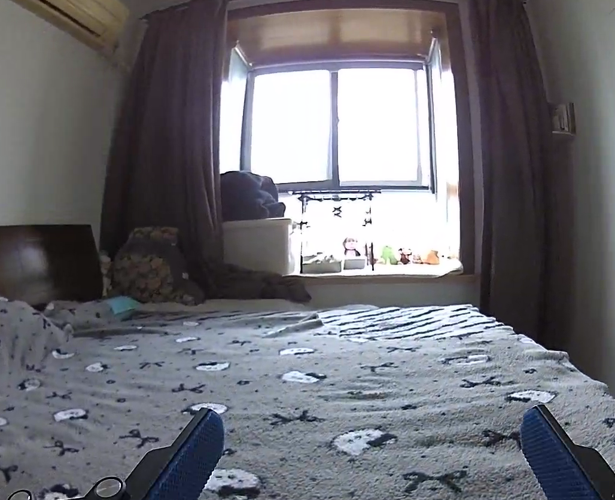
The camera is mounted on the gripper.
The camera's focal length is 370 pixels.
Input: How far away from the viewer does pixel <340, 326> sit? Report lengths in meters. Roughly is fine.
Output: 1.3m
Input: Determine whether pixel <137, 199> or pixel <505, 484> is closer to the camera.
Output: pixel <505, 484>
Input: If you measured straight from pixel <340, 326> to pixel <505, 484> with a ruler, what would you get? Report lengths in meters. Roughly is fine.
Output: 1.0m
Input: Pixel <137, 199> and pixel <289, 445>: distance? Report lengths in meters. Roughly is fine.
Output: 1.9m
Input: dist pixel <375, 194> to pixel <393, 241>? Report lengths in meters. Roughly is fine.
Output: 0.5m
